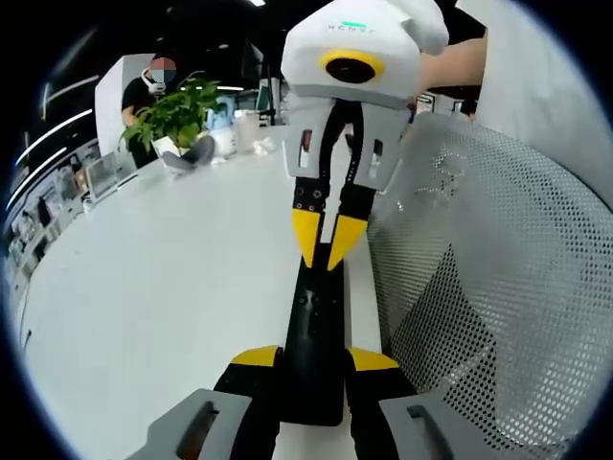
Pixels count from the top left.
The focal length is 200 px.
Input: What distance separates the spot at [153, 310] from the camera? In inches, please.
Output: 5.5 in
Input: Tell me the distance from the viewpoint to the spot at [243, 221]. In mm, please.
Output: 253 mm
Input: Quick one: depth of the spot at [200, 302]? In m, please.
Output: 0.154 m
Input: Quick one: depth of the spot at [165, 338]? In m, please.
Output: 0.121 m
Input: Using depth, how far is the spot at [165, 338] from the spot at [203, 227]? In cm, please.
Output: 16.4 cm
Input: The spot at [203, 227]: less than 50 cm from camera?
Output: yes
